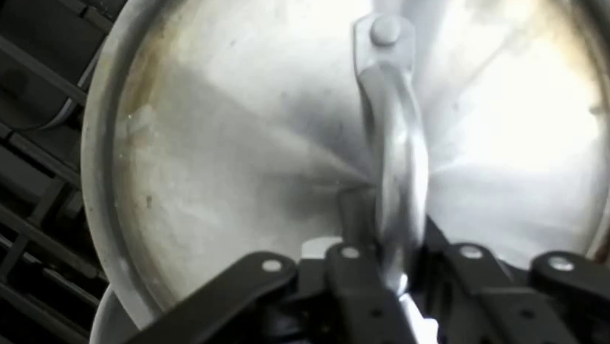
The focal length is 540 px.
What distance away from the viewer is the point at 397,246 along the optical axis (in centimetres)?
14.4

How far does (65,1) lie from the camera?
1.159ft

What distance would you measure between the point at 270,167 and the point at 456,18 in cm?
7.8

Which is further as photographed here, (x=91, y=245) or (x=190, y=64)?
(x=91, y=245)

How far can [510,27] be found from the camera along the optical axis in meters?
0.180

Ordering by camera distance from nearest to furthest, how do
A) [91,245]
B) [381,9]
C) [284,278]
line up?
[284,278] → [381,9] → [91,245]

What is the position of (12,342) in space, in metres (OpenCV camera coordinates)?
(-0.220, 0.128, 0.398)

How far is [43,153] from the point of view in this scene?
36.8 cm

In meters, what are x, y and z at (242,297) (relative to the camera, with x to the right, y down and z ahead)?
(-0.013, 0.025, 0.108)

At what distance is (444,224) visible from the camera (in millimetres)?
183

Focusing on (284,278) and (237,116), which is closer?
(284,278)

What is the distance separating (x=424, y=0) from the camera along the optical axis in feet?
0.582

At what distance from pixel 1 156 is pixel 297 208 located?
0.295 metres

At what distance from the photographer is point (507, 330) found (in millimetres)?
94

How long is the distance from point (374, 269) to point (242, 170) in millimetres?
81

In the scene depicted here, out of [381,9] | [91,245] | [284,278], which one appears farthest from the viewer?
[91,245]

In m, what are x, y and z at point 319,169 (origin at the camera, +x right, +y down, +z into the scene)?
(0.005, -0.001, 0.183)

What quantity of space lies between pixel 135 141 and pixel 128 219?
29mm

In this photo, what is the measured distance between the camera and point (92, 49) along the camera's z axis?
37.1 cm

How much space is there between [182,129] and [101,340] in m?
0.148

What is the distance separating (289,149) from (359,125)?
0.025 metres

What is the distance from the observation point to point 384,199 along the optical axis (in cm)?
15.1

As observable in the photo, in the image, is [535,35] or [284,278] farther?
[535,35]
